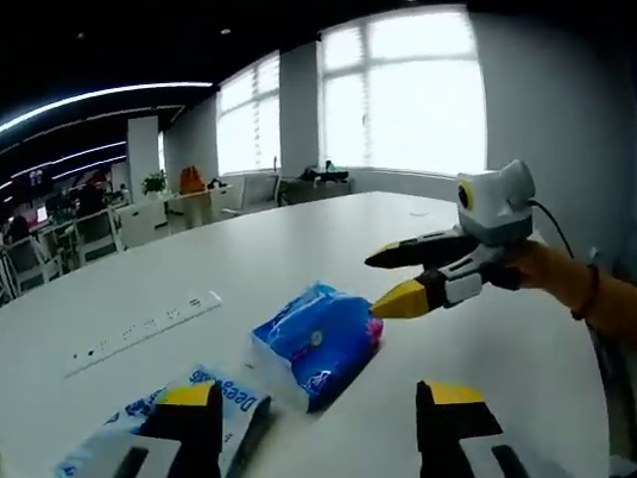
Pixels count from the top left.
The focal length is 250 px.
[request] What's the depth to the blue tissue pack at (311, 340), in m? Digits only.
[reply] 0.211
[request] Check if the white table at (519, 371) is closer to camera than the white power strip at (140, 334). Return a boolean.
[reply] True
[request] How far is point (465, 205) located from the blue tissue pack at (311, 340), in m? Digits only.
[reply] 0.193
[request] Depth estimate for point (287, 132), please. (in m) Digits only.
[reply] 2.998
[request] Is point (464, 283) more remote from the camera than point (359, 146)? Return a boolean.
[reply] False
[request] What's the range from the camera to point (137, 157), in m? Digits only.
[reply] 3.781
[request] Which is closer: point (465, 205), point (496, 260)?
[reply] point (496, 260)
